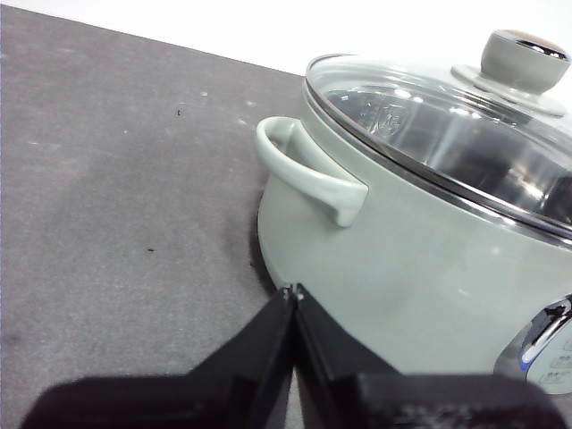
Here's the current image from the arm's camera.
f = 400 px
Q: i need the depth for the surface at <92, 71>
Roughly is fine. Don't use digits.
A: five hundred fourteen millimetres
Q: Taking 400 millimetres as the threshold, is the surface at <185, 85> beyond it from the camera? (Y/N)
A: Y
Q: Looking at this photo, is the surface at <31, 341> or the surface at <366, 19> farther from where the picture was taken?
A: the surface at <366, 19>
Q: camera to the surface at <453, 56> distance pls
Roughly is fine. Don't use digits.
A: seven hundred ninety-two millimetres
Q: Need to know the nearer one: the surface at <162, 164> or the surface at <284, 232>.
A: the surface at <284, 232>
